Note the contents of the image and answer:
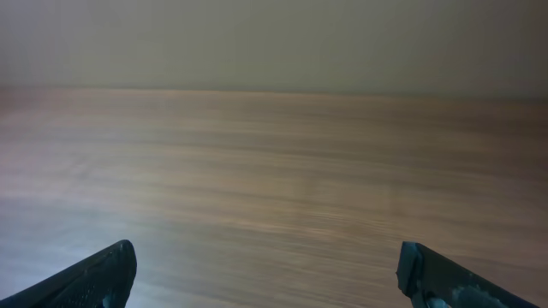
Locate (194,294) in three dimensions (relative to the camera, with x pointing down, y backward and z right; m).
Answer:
(0.132, -0.257, -0.071)

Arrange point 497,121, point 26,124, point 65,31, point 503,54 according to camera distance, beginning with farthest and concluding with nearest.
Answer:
point 65,31
point 26,124
point 503,54
point 497,121

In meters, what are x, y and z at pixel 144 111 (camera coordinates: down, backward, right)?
(-0.088, -0.584, -0.268)

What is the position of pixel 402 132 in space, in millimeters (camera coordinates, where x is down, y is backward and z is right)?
(-35, -467, 221)

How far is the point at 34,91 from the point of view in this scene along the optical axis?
0.723 meters

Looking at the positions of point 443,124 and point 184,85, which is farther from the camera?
point 184,85

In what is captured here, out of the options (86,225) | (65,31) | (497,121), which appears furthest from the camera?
(65,31)

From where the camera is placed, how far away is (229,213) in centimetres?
33.8

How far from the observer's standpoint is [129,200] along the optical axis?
36.5 cm

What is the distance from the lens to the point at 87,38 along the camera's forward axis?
0.653 m

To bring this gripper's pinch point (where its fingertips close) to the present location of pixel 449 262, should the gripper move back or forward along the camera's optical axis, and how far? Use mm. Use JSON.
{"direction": "back", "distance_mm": 19}

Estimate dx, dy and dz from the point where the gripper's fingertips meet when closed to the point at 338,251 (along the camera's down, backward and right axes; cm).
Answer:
(6.7, -19.2, 7.0)

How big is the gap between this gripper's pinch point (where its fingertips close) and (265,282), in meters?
0.191

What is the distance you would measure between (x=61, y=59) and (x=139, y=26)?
259 millimetres

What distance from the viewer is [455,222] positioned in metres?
0.308

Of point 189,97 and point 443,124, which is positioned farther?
point 189,97

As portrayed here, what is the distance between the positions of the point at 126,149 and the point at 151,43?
295mm

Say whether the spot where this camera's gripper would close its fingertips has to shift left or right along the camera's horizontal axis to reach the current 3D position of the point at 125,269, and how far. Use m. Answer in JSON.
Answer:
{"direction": "left", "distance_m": 0.046}

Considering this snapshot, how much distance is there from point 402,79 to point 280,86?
0.260 meters

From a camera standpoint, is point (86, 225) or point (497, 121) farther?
point (497, 121)

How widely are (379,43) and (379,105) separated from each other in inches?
4.82

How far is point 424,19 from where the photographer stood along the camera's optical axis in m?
0.505

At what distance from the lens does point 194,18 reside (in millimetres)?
581

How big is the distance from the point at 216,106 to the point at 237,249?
0.361m

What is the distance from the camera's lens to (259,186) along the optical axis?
375 millimetres

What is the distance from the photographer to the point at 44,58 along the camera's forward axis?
707 mm

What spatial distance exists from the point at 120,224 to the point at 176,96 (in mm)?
382
